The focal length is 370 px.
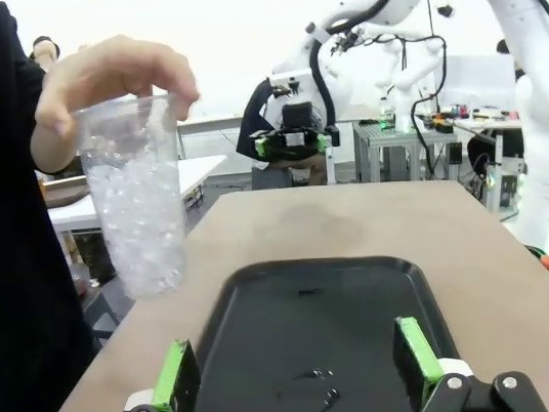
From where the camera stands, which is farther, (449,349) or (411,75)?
(411,75)

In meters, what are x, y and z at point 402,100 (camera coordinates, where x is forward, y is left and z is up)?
(2.375, -0.865, 0.736)

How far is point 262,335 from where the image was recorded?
0.397m

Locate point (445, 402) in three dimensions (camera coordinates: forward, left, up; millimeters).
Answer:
(83, -47, -53)

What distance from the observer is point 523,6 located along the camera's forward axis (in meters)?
0.515

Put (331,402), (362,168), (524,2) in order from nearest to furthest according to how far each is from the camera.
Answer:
(331,402)
(524,2)
(362,168)

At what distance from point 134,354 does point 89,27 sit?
433.7cm

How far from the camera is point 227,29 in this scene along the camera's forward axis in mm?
3665

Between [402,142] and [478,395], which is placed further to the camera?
[402,142]

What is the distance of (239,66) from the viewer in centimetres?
382.1

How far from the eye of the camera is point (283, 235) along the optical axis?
655mm

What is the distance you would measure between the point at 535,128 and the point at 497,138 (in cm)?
192.3

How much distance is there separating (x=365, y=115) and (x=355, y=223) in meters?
2.650

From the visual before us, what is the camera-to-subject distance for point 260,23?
364.4cm

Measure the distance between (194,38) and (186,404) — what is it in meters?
4.135

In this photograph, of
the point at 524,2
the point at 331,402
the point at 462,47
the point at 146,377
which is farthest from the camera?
the point at 462,47

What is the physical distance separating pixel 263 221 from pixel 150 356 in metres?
0.390

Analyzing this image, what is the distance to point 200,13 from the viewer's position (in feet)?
11.775

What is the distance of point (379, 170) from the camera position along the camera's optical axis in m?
2.585

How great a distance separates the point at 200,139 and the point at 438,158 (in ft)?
8.383

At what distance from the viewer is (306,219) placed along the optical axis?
0.714 m

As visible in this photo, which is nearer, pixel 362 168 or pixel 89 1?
pixel 362 168

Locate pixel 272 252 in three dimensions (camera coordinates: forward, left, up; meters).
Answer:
(0.594, 0.003, -0.075)
